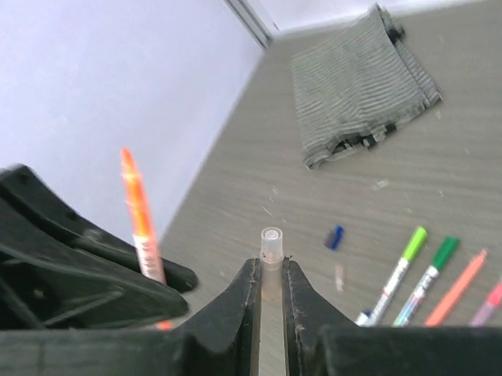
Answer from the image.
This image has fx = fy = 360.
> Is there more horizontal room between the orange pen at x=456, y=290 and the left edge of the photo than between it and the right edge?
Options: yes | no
yes
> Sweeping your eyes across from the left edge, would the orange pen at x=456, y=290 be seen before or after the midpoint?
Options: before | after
after
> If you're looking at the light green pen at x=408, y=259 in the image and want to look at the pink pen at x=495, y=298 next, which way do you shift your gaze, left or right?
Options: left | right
right
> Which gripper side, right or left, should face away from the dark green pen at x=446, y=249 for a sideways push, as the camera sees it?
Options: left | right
left
